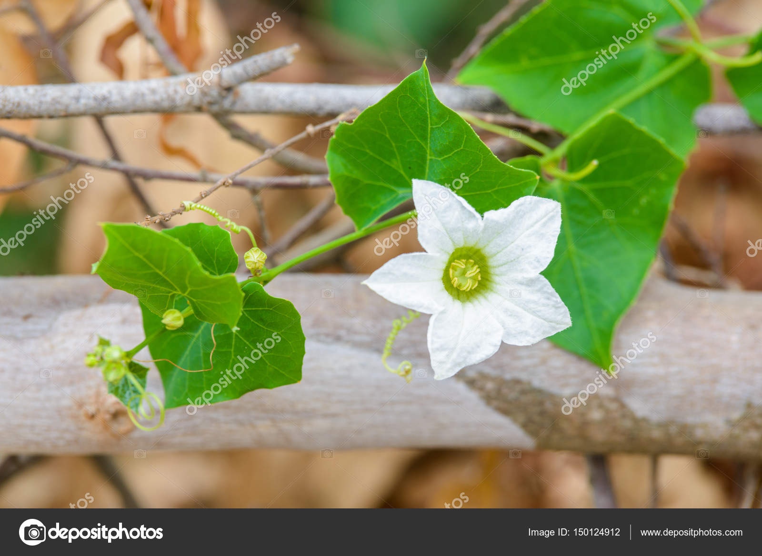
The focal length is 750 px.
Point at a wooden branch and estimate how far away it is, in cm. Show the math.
Location: (251, 164)
Edges: (142, 224), (355, 110)
Size in pixels = √((355 − 142)² + (224 − 110)²) = 242 px
True size ≈ 6.3 cm
Depth = focal length × true size / size in pixels = 750 × 6.3 / 242 = 19.5 cm
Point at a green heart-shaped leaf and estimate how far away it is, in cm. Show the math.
Location: (416, 154)
Edges: (329, 147), (536, 176)
Size in pixels = √((536 − 329)² + (176 − 147)²) = 209 px
True size ≈ 5.0 cm
Depth = focal length × true size / size in pixels = 750 × 5.0 / 209 = 17.9 cm
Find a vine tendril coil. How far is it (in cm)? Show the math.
Location: (220, 219)
Edges: (183, 201), (256, 241)
Size in pixels = √((256 − 183)² + (241 − 201)²) = 83 px
True size ≈ 1.9 cm
Depth = focal length × true size / size in pixels = 750 × 1.9 / 83 = 17.2 cm
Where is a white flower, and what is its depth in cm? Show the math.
Location: (477, 276)
Edges: (376, 292), (552, 257)
Size in pixels = √((552 − 376)² + (292 − 257)²) = 179 px
True size ≈ 3.9 cm
Depth = focal length × true size / size in pixels = 750 × 3.9 / 179 = 16.3 cm
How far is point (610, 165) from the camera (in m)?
0.219
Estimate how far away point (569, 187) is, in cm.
22.3
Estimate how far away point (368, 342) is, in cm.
22.7
